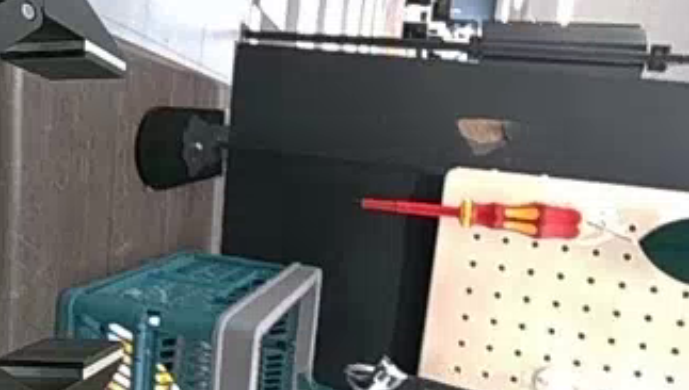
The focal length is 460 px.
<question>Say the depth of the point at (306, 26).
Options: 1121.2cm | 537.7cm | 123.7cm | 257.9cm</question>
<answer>257.9cm</answer>
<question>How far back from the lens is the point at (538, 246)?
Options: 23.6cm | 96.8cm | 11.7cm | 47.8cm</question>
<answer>47.8cm</answer>
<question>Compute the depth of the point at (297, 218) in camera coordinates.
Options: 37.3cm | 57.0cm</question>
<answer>57.0cm</answer>
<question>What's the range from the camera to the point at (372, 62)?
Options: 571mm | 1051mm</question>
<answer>571mm</answer>
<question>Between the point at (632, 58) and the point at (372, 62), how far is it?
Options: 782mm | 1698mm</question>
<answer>1698mm</answer>
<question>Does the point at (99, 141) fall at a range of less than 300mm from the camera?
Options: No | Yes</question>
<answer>No</answer>
